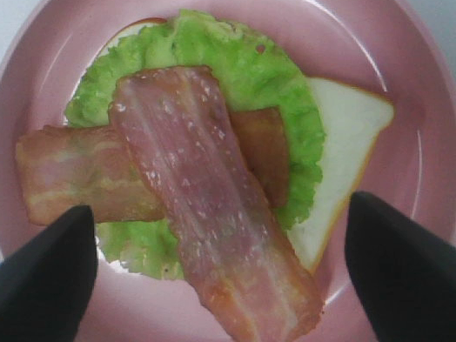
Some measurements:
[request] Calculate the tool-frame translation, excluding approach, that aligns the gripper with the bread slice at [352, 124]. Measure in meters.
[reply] The planar move that aligns the end effector with the bread slice at [352, 124] is 0.059 meters to the right and 0.005 meters up.
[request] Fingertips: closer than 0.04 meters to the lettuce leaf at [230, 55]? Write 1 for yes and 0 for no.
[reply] 0
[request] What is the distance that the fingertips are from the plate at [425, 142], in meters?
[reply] Measured at the fingertips, my distance to the plate at [425, 142] is 0.108 meters.
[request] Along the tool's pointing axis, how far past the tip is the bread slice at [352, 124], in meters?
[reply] The forward offset of the bread slice at [352, 124] from the gripper's fingertips along the gripper's pointing direction is 0.065 meters.
